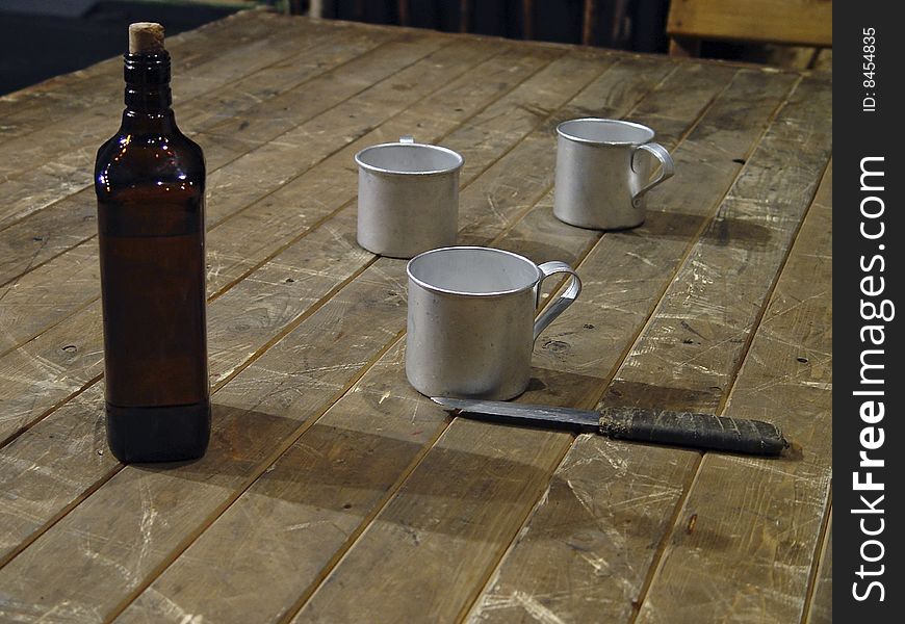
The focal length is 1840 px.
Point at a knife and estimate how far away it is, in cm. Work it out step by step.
Position in the image: (640, 424)
Edges: (434, 399), (786, 443)
Span in the image = √((786 − 434)² + (443 − 399)²) = 355 px
Actual span ≈ 23.2 cm
Distance from the camera = focal length × actual span ÷ span in the image = 1840 × 23.2 ÷ 355 = 120.2 cm
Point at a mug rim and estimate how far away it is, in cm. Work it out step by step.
Position in the image: (467, 292)
Edges: (406, 270), (542, 275)
Span in the image = √((542 − 406)² + (275 − 270)²) = 136 px
Actual span ≈ 8.8 cm
Distance from the camera = focal length × actual span ÷ span in the image = 1840 × 8.8 ÷ 136 = 119.1 cm
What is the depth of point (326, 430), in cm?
120.1
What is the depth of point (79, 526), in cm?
108.2
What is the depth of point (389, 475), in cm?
115.2
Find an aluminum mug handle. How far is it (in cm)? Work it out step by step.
Position in the image: (561, 299)
Edges: (536, 341), (567, 264)
Span in the image = √((567 − 536)² + (341 − 264)²) = 83 px
Actual span ≈ 5.7 cm
Distance from the camera = focal length × actual span ÷ span in the image = 1840 × 5.7 ÷ 83 = 126.4 cm
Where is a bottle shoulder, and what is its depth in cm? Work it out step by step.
Position in the image: (148, 160)
Edges: (95, 162), (203, 157)
Span in the image = √((203 − 95)² + (162 − 157)²) = 108 px
Actual span ≈ 6.4 cm
Distance from the camera = focal length × actual span ÷ span in the image = 1840 × 6.4 ÷ 108 = 109.0 cm
